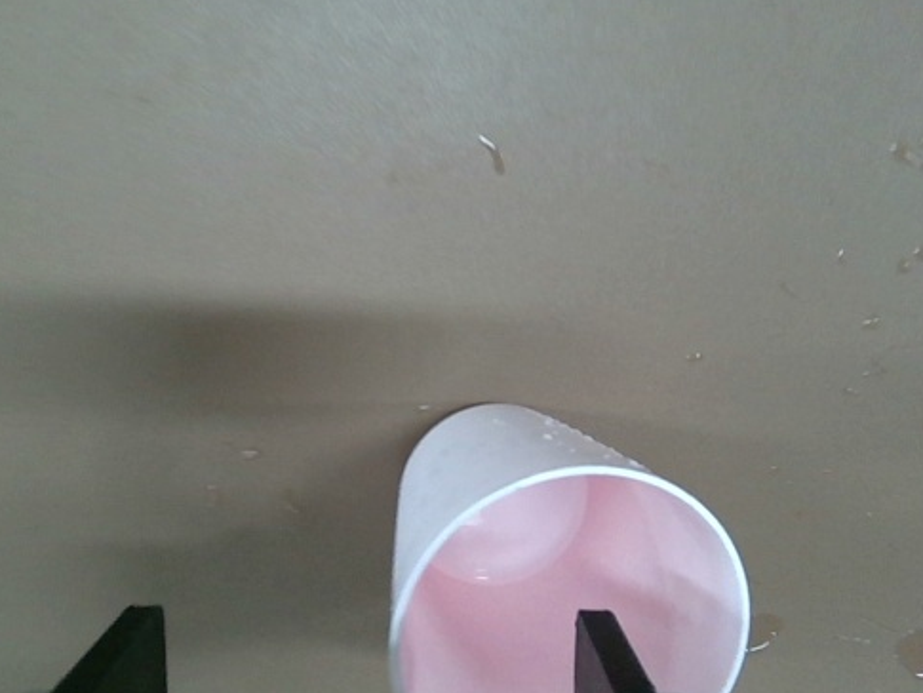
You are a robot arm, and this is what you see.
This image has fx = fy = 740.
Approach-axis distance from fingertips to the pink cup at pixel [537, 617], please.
Close to 1.8 in.
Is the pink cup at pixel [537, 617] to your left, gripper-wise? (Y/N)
N
